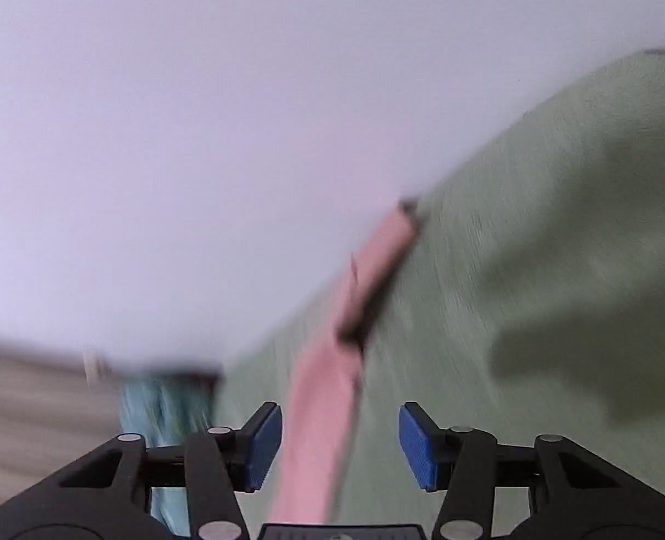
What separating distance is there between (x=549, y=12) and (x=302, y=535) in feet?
0.730

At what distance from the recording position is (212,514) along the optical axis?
5.7cm

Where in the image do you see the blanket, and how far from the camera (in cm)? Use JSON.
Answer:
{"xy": [590, 291], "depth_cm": 15.9}

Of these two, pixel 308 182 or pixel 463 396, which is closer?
pixel 463 396

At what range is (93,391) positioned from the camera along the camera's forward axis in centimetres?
155.2

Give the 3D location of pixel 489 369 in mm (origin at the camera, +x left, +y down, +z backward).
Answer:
(-87, 54, -210)

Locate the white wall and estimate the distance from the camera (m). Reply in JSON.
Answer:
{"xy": [177, 126], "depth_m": 0.250}

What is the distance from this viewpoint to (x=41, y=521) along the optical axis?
0.150 feet

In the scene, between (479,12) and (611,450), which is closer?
(611,450)

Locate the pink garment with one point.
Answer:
[326,417]

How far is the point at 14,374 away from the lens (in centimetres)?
139.5

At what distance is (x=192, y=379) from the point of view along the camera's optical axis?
1.416m

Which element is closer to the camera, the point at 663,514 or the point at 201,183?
the point at 663,514

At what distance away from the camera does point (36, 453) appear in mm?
1353

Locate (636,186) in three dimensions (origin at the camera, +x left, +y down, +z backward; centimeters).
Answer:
(-13.3, -4.1, -14.3)

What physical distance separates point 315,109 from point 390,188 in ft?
0.335

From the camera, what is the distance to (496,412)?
0.195 m

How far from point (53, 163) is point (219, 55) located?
191mm

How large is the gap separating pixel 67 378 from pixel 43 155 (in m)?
1.666

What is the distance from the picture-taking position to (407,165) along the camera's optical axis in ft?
0.942
